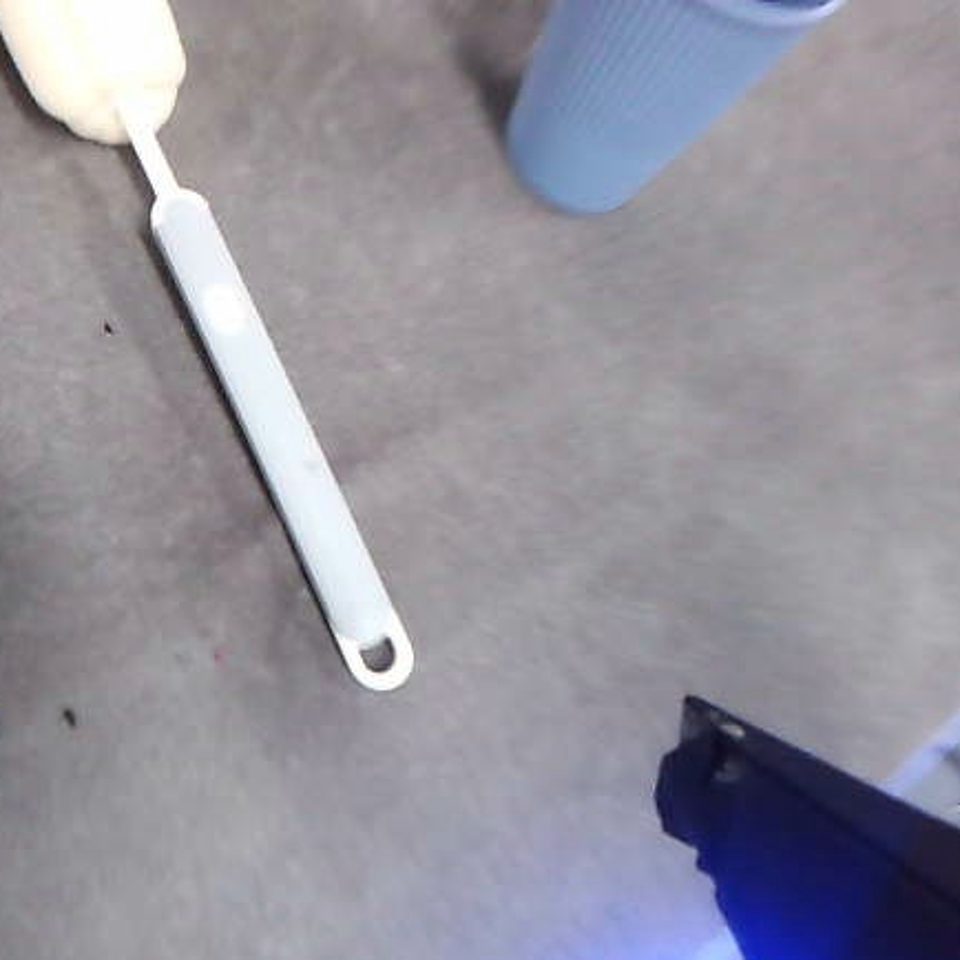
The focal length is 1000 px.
- How far must the end effector travel sideways and vertically to aim directly at the cup @ x=642, y=100? In millimetres, please. A rough figure will do. Tell me briefly.
- 97 millimeters to the right and 88 millimeters up.
